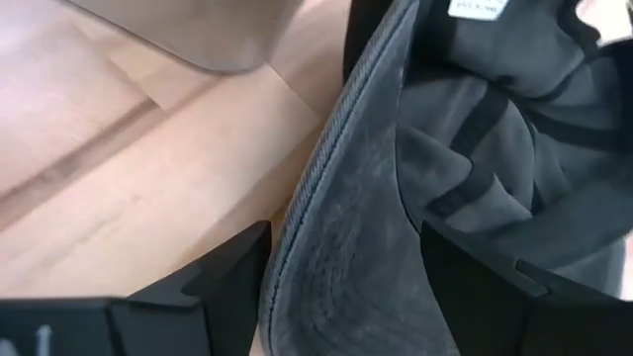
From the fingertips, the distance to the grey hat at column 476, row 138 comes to 106 mm.
